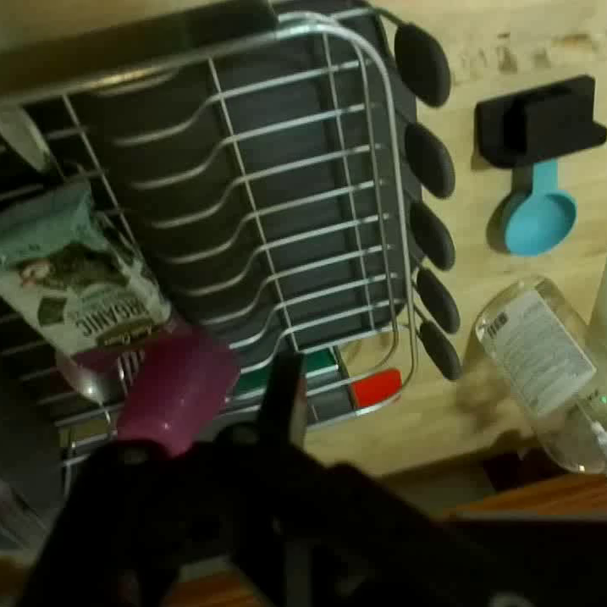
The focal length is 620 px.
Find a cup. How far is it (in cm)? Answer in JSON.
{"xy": [178, 392], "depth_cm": 44.8}
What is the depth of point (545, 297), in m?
0.62
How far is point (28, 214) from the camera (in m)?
0.37
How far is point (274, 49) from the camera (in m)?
0.39
